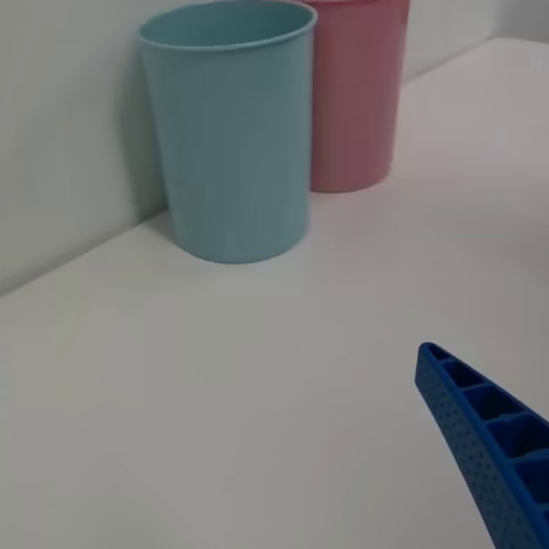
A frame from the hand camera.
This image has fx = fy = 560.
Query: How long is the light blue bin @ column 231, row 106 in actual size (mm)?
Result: 267 millimeters
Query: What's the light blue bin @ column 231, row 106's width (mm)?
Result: 143 millimeters
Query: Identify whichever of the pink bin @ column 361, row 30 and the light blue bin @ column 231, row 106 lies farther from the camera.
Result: The pink bin
